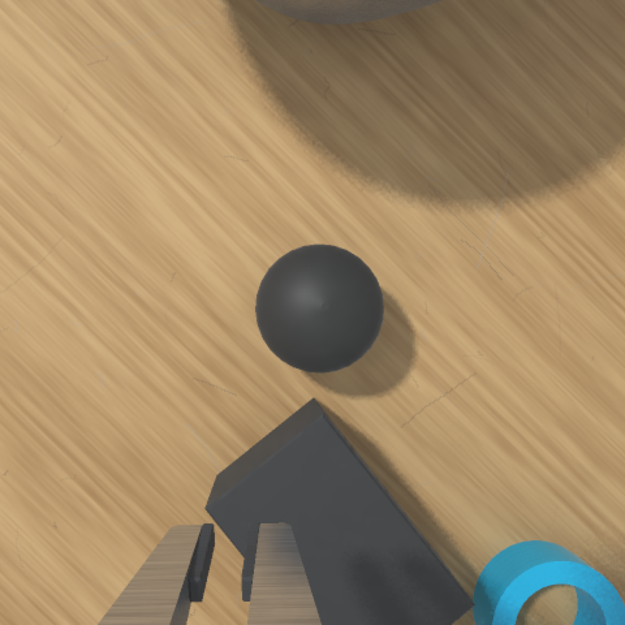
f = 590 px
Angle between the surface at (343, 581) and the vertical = 90°
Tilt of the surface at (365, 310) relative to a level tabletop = 38°
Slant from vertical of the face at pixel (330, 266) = 53°
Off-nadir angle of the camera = 4°
